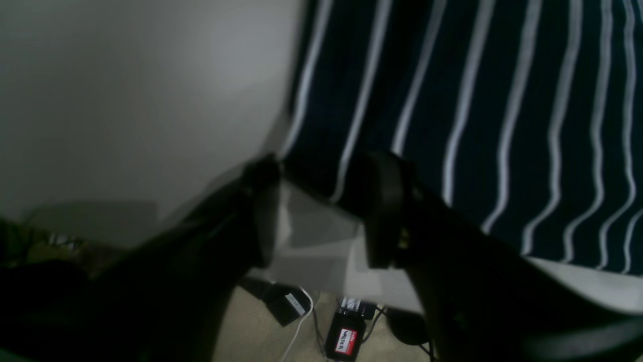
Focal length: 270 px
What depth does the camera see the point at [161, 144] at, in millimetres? 101 millimetres.
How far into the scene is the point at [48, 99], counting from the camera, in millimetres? 94 millimetres.
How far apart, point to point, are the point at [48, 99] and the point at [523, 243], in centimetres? 21.2 centimetres.
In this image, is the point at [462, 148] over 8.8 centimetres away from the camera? Yep.
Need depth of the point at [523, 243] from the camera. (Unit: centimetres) 13.8 centimetres.
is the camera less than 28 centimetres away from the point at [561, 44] Yep.
